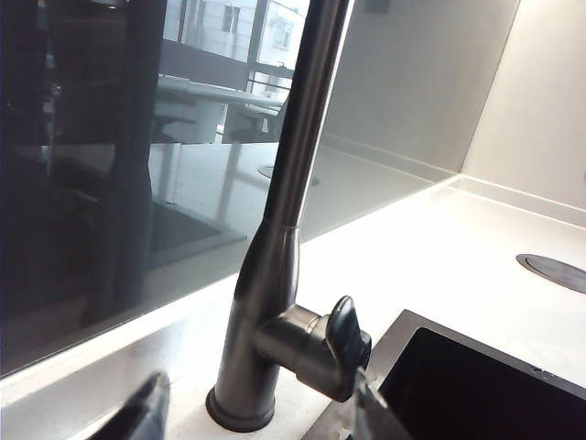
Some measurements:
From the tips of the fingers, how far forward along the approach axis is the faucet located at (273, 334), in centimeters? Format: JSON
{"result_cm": 12.5}
